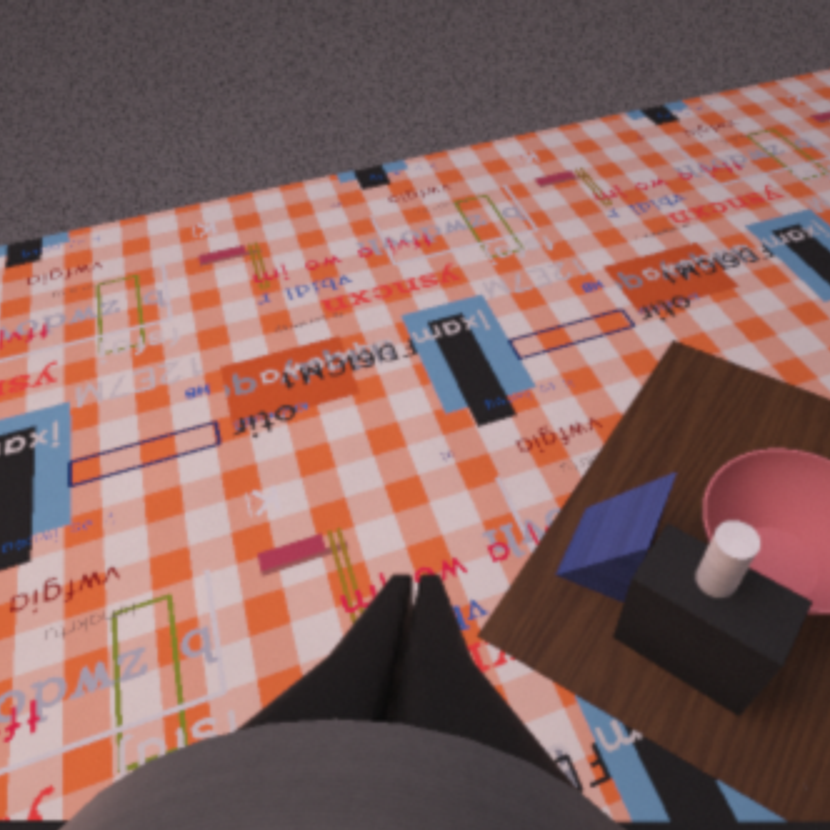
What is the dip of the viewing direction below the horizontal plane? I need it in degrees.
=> 49°
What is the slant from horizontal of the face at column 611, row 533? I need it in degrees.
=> 55°
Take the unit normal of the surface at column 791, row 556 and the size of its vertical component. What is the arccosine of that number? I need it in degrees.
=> 0°
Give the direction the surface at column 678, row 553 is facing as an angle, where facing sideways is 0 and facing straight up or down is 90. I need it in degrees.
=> 90°
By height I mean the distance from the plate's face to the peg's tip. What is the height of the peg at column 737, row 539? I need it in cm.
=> 3.3 cm
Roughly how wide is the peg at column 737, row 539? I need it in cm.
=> 1.7 cm
